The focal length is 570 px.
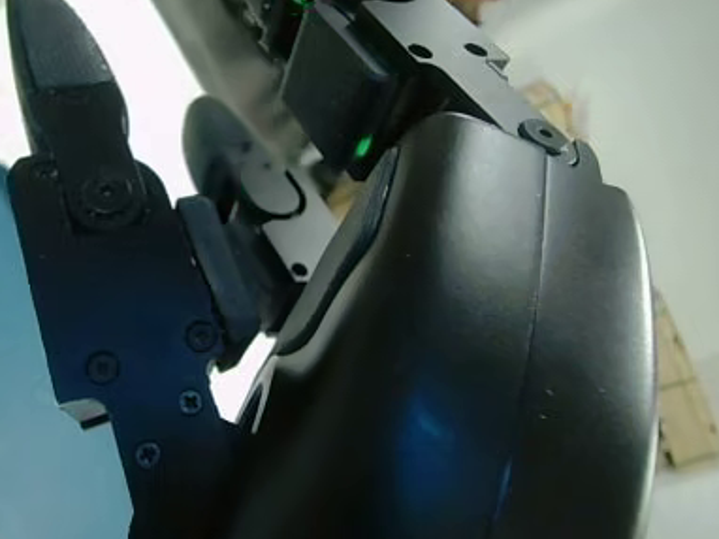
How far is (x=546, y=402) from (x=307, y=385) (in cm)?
2.4

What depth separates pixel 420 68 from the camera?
0.303 feet

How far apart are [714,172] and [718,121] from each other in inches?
10.84

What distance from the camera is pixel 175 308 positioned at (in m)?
0.073

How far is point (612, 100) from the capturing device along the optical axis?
3.490m

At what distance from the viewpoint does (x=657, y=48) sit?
341.7 cm

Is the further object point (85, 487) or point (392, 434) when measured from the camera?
point (85, 487)

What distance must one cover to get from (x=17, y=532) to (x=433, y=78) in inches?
9.31

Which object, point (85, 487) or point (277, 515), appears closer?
point (277, 515)

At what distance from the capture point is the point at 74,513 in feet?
0.794

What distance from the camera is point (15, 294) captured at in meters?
0.249

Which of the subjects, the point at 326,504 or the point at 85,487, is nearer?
the point at 326,504

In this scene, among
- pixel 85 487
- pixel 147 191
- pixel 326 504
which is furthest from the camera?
pixel 85 487

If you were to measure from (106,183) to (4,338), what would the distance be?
209mm

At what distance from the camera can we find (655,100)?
3464mm

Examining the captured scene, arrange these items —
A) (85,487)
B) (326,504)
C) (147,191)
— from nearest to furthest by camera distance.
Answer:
(326,504)
(147,191)
(85,487)

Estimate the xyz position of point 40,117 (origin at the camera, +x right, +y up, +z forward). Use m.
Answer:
(-0.046, 0.022, 0.075)

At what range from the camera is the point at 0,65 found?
29.7cm

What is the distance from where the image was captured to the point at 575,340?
66 mm

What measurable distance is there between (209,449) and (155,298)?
2.1 cm

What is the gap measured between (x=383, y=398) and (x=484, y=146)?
36 millimetres

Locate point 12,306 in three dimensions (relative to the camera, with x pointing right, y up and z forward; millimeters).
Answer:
(-164, -18, 246)

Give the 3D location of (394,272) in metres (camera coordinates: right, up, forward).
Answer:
(0.004, 0.000, 0.063)
